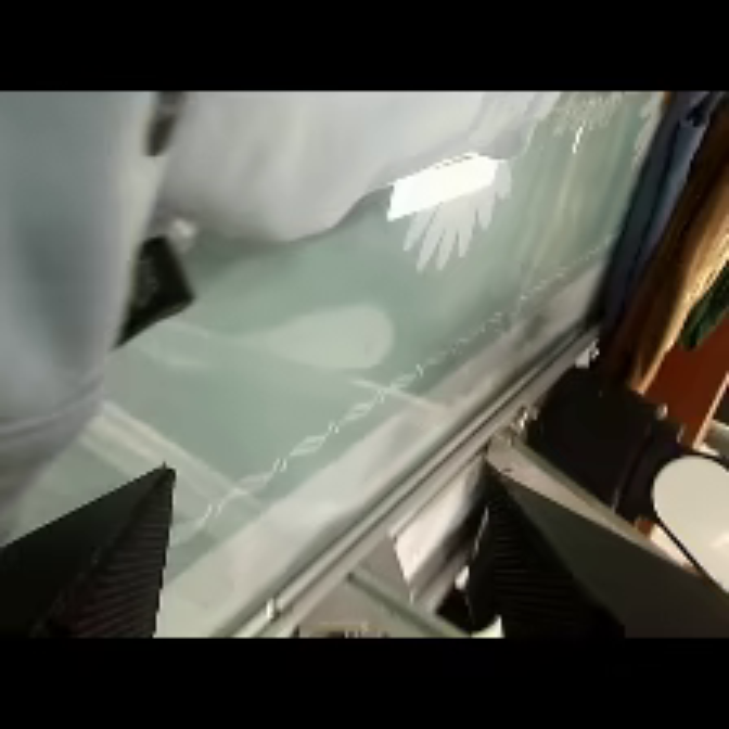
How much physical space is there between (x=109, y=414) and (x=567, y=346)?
0.489m

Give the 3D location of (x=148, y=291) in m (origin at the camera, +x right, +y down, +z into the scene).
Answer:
(-0.047, -0.021, 0.194)

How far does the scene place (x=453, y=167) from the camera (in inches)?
12.50

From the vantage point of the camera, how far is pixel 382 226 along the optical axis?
286mm

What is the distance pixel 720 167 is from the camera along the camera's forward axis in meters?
0.595

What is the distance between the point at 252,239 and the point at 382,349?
119 mm

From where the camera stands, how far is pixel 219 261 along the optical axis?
0.215 meters

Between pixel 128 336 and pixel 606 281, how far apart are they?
55.0 cm

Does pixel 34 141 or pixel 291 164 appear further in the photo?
pixel 291 164

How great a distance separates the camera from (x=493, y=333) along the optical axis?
454 millimetres

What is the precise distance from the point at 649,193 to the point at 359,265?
1.361ft

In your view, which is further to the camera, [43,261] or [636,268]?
[636,268]

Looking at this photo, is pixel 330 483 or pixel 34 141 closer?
pixel 34 141

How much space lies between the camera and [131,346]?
19.8 cm

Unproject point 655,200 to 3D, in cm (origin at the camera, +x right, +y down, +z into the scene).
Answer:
(24.8, -13.9, 61.2)

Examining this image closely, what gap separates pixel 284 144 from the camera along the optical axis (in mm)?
219

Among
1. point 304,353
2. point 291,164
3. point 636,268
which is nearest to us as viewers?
point 291,164

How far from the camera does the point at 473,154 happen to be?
32.8 centimetres

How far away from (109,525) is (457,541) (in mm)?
511

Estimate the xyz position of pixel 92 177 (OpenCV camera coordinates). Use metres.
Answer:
(-0.053, -0.043, 0.166)

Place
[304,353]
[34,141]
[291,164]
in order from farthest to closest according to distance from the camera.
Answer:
[304,353] > [291,164] > [34,141]

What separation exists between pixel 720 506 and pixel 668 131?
0.902 feet

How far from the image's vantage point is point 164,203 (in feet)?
0.615
